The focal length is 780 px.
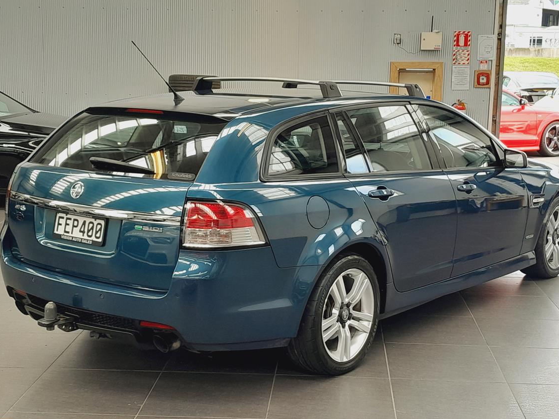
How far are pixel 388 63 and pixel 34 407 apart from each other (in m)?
7.72

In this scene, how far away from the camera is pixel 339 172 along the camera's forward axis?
12.9ft

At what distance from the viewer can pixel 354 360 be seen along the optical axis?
401 centimetres

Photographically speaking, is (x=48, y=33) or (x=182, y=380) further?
(x=48, y=33)

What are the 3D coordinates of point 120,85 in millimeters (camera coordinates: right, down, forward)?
(-2158, -1677, 10533)

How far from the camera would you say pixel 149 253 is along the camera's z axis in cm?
336

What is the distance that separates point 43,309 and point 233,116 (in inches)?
51.2

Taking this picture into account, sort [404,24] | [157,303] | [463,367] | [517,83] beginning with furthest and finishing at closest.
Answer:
[517,83] → [404,24] → [463,367] → [157,303]

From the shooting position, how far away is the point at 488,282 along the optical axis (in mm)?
5800

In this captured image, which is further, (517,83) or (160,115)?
(517,83)

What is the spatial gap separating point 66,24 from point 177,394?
25.7ft

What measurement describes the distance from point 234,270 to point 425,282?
150cm

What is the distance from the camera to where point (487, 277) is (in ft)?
16.3

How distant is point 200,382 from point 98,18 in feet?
25.0

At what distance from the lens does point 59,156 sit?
3.89m

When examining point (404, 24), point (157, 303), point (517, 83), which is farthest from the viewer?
point (517, 83)

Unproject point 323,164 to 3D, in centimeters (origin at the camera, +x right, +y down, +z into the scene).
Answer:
(22, -22, 387)

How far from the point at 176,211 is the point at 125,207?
0.25 meters

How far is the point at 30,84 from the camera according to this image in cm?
1061

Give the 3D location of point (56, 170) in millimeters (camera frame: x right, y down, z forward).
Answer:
(-1074, -190, 3762)

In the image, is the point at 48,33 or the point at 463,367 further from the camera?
the point at 48,33

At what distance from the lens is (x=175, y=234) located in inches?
131

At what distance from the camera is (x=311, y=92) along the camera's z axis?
473 cm
